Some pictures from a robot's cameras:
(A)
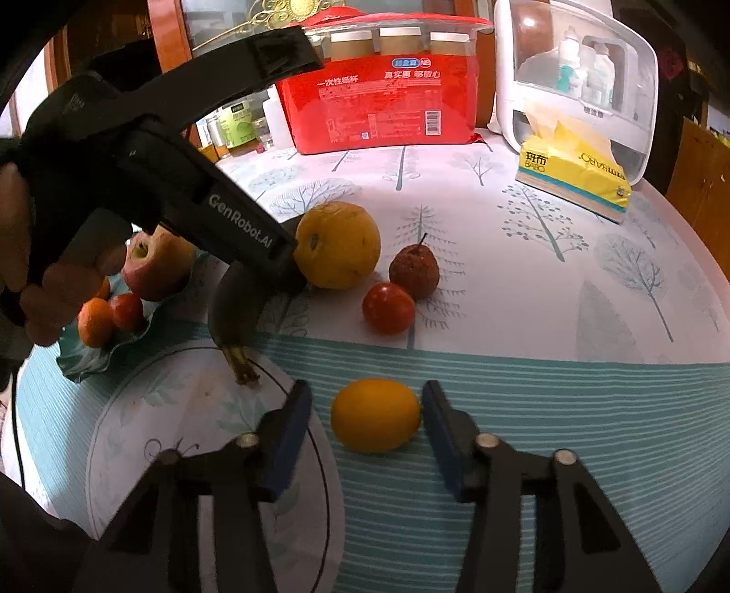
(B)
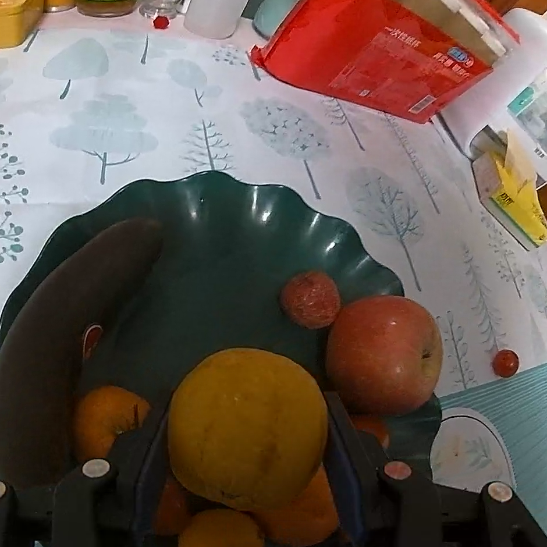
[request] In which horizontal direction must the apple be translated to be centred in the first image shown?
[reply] right
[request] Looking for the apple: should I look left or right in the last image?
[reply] right
